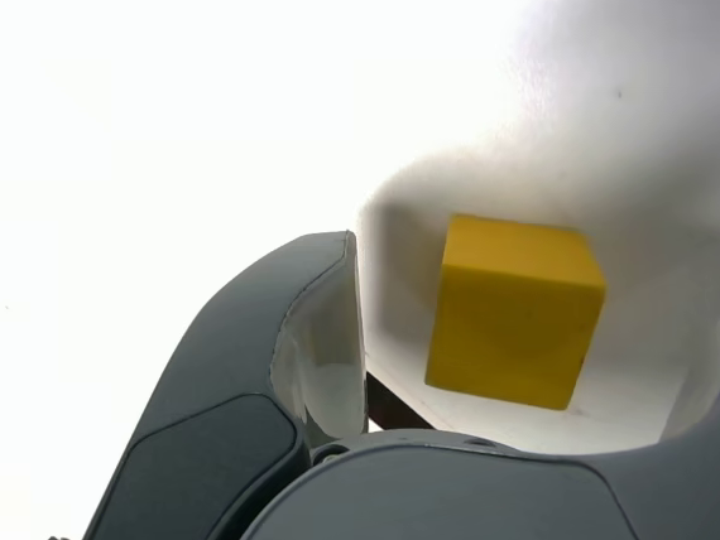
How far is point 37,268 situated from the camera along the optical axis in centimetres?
21.0

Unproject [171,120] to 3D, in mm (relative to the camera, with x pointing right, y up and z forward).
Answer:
(-64, 51, 167)

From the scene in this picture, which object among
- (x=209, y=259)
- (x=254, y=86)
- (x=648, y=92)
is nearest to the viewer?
(x=648, y=92)

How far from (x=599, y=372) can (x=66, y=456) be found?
277mm

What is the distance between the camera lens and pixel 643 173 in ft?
0.47

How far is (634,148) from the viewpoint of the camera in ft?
0.46

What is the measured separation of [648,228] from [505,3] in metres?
0.08

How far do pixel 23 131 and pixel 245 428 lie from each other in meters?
0.17

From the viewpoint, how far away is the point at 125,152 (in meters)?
0.18

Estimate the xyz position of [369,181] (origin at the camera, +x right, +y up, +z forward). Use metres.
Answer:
(0.003, 0.029, 0.161)

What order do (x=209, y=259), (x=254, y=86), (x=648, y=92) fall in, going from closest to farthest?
(x=648, y=92), (x=254, y=86), (x=209, y=259)

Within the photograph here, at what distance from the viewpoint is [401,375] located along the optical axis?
0.636ft

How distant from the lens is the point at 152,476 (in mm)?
66

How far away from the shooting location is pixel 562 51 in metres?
0.13

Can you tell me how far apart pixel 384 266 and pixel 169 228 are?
0.08 meters

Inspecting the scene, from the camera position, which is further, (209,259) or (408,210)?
(209,259)

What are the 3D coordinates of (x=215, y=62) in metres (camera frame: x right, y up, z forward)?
(-0.045, 0.065, 0.155)

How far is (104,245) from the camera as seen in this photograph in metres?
0.20

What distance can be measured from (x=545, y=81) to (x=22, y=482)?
1.163ft

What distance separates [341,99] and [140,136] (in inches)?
2.92

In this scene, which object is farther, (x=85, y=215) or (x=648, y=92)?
(x=85, y=215)

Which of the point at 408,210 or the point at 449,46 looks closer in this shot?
the point at 449,46

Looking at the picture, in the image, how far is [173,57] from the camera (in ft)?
0.51
